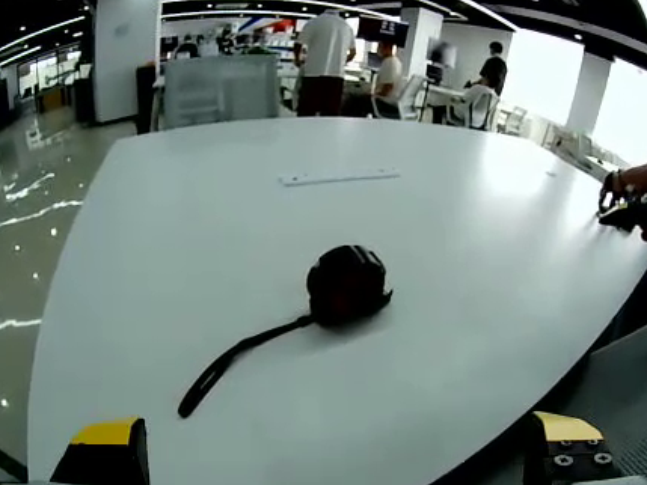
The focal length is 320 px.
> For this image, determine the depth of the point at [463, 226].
It's about 23.1 in away.
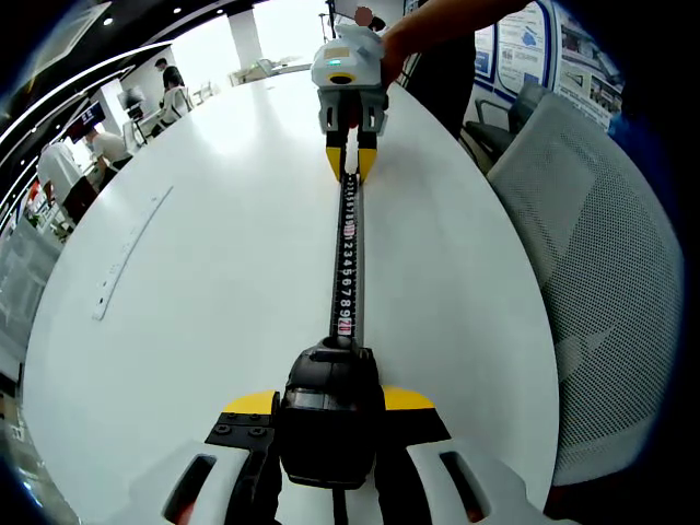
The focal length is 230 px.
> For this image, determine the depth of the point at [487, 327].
It's about 6.8 in away.
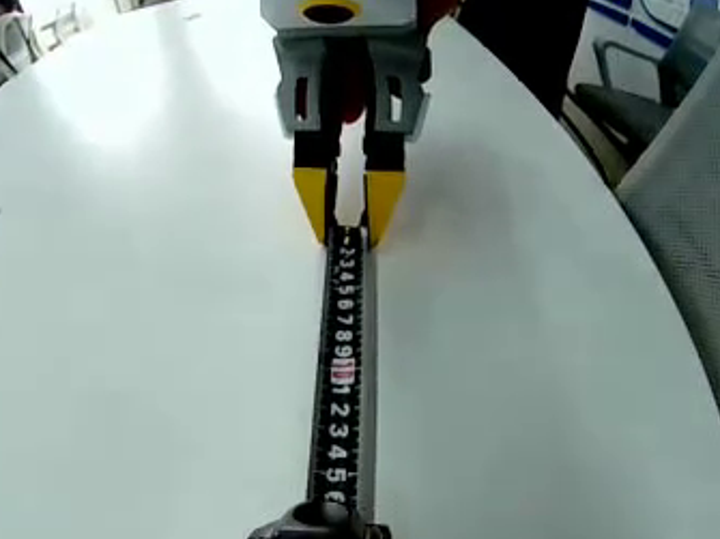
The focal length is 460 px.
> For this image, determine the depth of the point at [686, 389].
It's about 8.1 in away.
